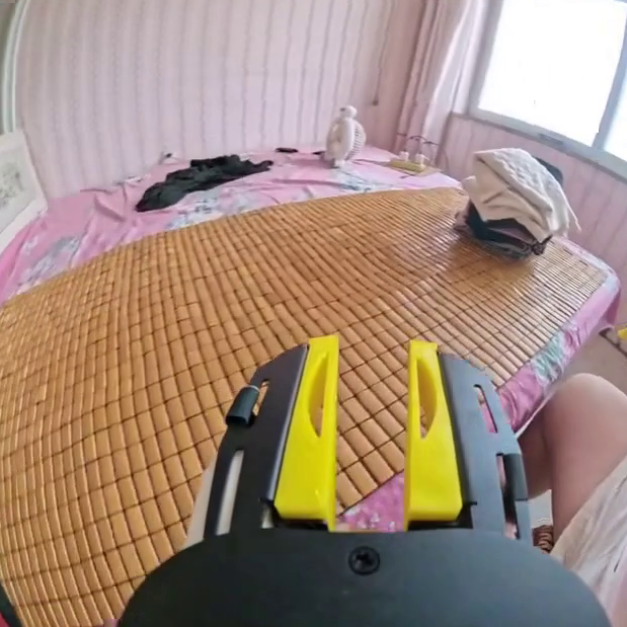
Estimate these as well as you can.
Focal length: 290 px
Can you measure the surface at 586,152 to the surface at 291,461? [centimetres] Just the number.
220.0

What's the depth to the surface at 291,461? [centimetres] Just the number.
7.1

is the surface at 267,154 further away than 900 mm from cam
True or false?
true

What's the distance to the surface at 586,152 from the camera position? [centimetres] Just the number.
106.2

